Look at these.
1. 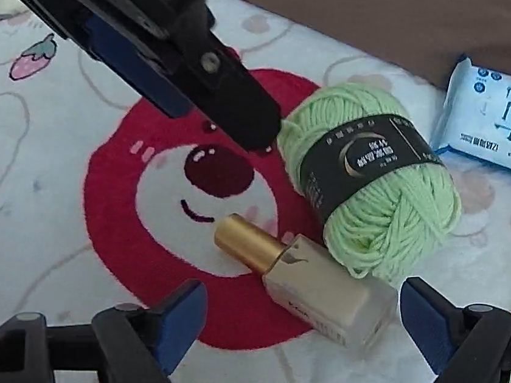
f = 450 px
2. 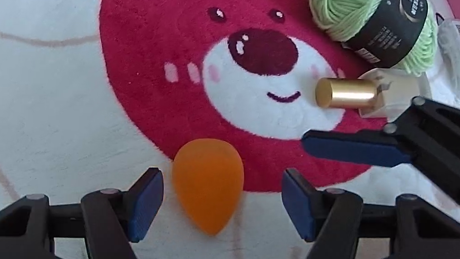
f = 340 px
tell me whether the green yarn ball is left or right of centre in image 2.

Right

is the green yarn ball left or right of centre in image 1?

Right

